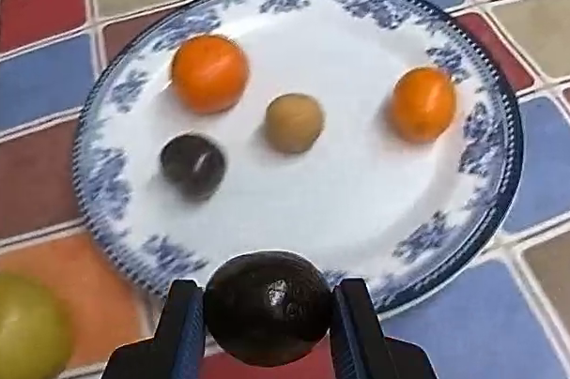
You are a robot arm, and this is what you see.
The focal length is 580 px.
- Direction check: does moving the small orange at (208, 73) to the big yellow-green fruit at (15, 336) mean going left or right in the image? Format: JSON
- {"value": "left"}
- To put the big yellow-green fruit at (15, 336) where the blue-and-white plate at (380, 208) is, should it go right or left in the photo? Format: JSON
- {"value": "right"}
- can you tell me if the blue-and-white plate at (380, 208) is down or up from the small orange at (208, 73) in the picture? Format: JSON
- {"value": "down"}
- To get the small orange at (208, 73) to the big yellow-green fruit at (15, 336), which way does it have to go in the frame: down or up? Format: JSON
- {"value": "down"}
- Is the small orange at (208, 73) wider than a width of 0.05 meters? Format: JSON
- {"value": false}
